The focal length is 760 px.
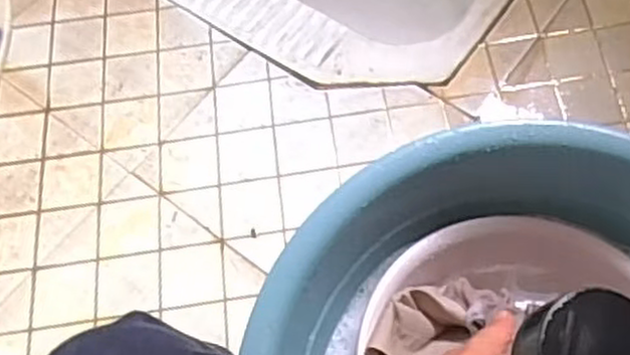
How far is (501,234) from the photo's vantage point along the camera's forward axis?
754 mm

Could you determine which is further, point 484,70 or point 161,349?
point 484,70

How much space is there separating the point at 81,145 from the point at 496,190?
527 millimetres

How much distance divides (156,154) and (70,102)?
14.2 centimetres

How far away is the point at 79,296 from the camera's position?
880 mm

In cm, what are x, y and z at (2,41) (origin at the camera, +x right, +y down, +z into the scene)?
(-35.6, -15.6, 89.2)

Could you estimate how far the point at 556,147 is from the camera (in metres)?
0.69

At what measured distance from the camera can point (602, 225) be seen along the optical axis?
0.74 metres

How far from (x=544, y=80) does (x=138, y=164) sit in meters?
0.52

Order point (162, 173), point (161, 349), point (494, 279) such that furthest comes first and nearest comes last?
point (162, 173) > point (494, 279) > point (161, 349)

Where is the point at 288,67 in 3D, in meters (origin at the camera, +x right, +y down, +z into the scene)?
(-0.033, -0.145, 0.997)

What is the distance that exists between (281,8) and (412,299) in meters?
0.52

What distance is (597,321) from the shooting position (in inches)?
23.83

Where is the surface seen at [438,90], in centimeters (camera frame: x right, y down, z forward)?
(15.8, -11.2, 95.5)

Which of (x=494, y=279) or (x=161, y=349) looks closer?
(x=161, y=349)

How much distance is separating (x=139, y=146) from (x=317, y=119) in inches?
8.85

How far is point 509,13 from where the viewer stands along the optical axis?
1003 mm

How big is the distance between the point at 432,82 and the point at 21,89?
534 millimetres

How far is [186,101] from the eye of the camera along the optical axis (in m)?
0.99

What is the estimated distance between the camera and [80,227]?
3.040 feet

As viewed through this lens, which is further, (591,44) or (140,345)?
(591,44)

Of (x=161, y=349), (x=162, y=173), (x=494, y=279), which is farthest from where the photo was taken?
(x=162, y=173)

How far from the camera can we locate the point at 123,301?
86.8cm
